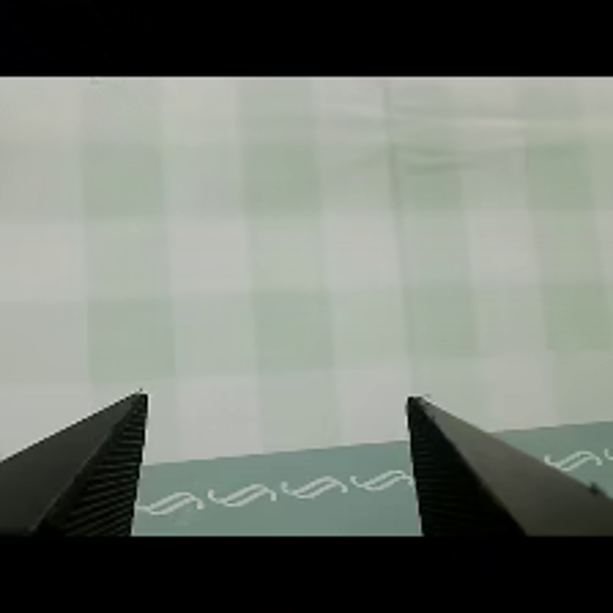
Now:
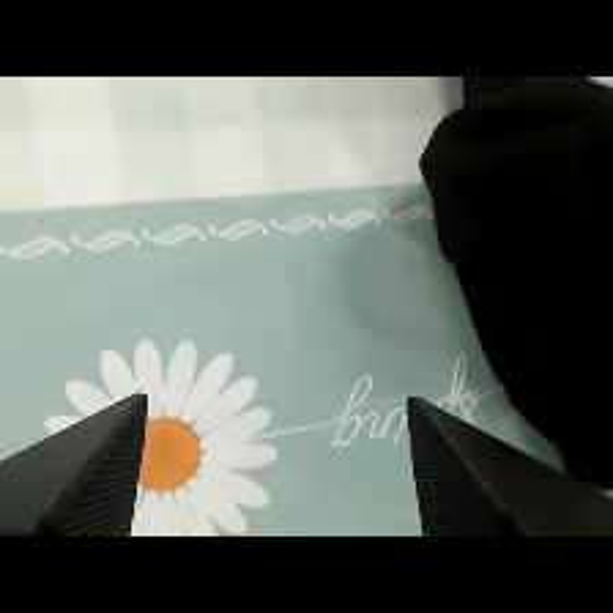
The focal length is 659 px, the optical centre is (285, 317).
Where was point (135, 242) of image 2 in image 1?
[274, 499]
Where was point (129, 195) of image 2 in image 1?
[271, 448]
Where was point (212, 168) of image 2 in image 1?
[359, 416]
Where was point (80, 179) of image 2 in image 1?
[222, 431]
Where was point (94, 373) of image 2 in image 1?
out of view
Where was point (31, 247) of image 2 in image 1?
[168, 506]
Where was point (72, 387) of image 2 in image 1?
out of view
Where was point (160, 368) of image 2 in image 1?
out of view
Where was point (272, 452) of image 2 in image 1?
out of view
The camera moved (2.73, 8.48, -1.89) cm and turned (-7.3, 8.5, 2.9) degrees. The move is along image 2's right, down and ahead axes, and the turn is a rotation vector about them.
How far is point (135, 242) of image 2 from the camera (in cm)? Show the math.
Same point in image 1: (274, 499)
Lens distortion: small
With the camera's turn undone = (274, 499) rotated by (7.3, -8.5, -2.9) degrees = (184, 416)
Shift in y = 416 - 242 = 174 px
Pixels from centre = 416 - 317 = 99 px
Depth = (focal length * move down - pixels from centre * move ahead) / shift = (659 * 8.48 - 99 * (-1.89)) / 174 = (5588.32 - (-187.11)) / 174 = 5775.43 / 174 = 33.2 cm
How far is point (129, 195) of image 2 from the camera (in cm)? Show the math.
Same point in image 1: (271, 448)
Lens distortion: small
With the camera's turn undone = (271, 448) rotated by (7.3, -8.5, -2.9) degrees = (178, 366)
Shift in y = 366 - 195 = 171 px
Pixels from centre = 366 - 317 = 49 px
Depth = (focal length * move down - pixels from centre * move ahead) / shift = (659 * 8.48 - 49 * (-1.89)) / 171 = (5588.32 - (-92.61)) / 171 = 5680.93 / 171 = 33.2 cm
